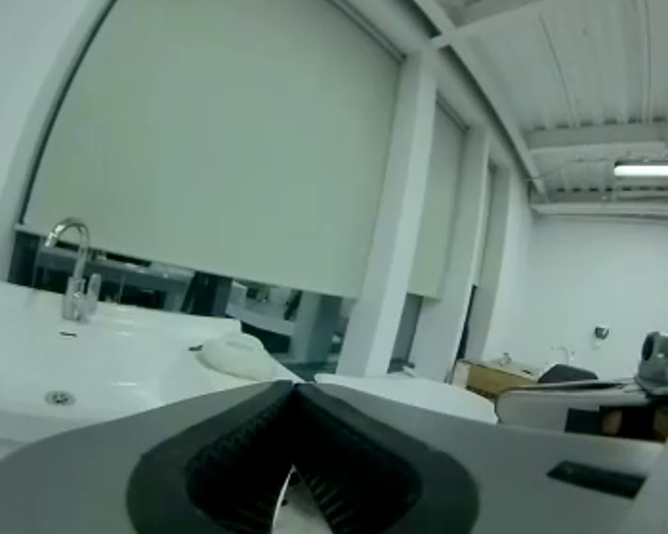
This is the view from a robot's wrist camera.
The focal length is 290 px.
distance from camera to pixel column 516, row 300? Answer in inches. About 134.4 in
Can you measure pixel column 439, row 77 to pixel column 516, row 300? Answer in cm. About 282.3 cm
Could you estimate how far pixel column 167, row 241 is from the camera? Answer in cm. About 90.5 cm
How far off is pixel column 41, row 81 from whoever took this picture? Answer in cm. About 43.2 cm
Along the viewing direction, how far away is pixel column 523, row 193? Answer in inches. About 127.0 in
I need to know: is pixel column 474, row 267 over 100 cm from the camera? Yep
